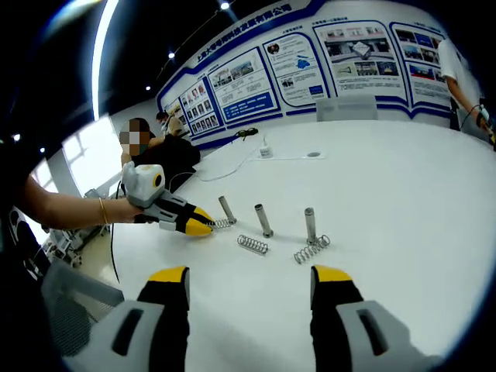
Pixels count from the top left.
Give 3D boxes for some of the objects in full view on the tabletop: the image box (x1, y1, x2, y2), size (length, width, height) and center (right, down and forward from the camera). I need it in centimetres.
- metal pin: [305, 208, 318, 244], [1.4, 0.8, 5.6], [8.1, 5.5, 19.6] cm

